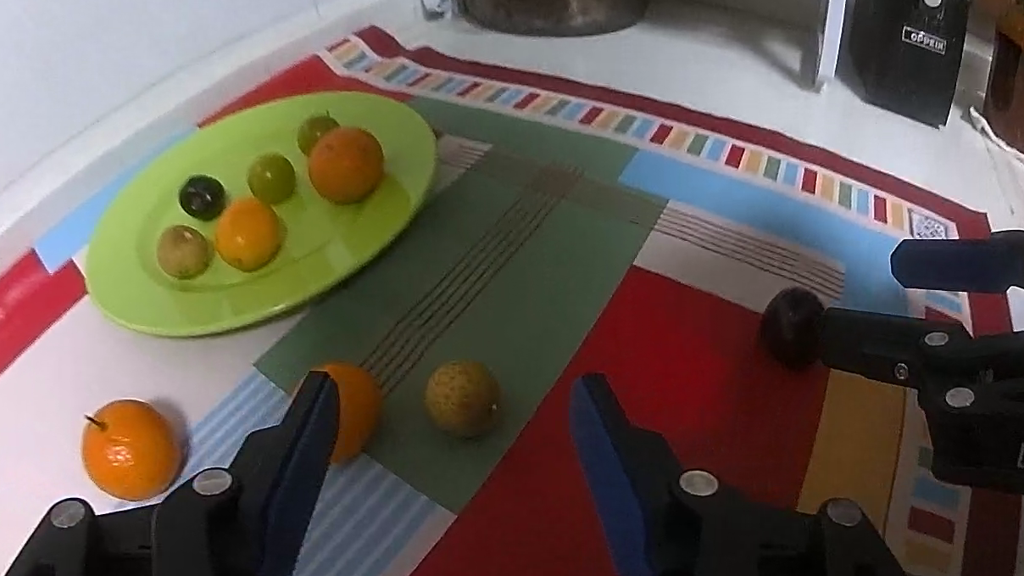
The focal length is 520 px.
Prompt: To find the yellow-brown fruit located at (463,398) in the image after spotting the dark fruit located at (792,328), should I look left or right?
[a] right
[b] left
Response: b

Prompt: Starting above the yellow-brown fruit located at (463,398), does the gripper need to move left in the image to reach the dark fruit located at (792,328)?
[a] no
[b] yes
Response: a

